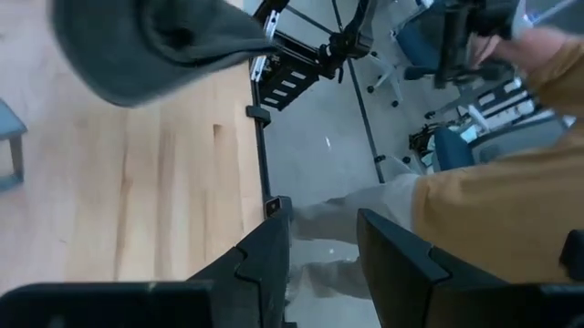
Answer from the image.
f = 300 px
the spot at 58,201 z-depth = 14.0 inches.
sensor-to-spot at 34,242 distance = 12.9 inches.
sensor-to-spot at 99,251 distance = 14.2 inches.
